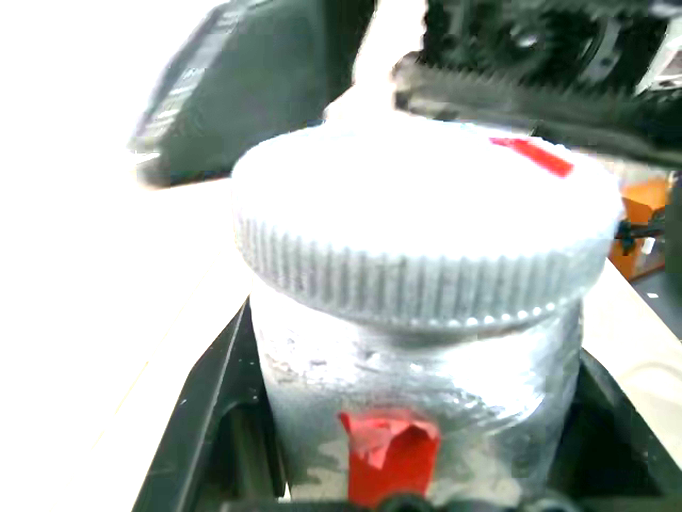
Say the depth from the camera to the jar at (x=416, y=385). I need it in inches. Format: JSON {"estimate_in": 2.1}
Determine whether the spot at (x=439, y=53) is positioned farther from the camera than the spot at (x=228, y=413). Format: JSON {"estimate": true}
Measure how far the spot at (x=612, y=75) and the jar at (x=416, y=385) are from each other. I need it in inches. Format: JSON {"estimate_in": 2.7}
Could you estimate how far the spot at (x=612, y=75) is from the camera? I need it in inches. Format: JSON {"estimate_in": 3.0}
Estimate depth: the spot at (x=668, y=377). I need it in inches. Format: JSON {"estimate_in": 10.3}
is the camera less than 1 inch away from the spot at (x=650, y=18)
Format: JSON {"estimate": false}
